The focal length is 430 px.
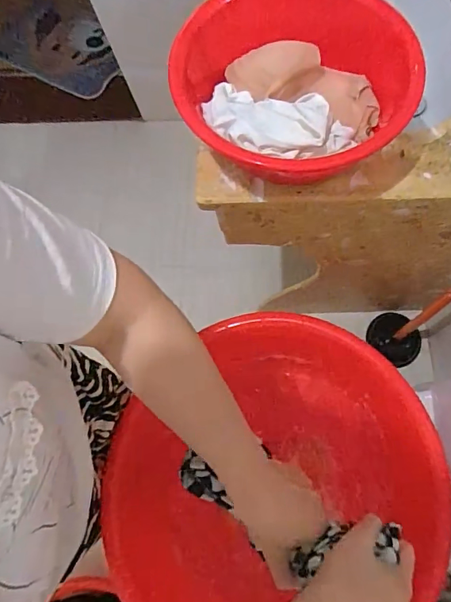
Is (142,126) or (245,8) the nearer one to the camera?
(245,8)

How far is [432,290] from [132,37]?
1.186 m

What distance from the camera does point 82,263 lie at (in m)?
0.300

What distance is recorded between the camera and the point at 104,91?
1715 mm

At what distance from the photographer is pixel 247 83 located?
0.606 metres

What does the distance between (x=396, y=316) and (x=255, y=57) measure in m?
0.951

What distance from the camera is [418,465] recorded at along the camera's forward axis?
711 millimetres

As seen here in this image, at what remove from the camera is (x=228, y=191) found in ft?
1.971

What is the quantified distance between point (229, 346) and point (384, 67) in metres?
0.541

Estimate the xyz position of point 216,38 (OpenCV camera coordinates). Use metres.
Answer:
(-0.013, -0.385, 0.588)

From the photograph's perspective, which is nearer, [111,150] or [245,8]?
[245,8]

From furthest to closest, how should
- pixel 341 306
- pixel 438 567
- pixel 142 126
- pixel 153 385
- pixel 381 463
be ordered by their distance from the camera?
pixel 142 126 > pixel 341 306 > pixel 381 463 > pixel 438 567 > pixel 153 385

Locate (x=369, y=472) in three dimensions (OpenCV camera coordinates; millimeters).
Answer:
(252, 289, 753)

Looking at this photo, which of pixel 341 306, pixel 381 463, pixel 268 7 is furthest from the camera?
pixel 341 306

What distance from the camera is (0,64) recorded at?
177.2 cm

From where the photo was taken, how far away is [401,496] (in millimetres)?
715

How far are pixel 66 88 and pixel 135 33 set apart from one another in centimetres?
60.4

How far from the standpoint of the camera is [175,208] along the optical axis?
156.5 cm

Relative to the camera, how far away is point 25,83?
177.3cm

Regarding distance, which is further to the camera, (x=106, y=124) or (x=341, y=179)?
(x=106, y=124)

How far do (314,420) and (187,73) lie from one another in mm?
631

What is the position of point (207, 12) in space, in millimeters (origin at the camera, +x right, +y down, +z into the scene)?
(-24, -402, 556)

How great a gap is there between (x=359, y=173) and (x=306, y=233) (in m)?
0.189
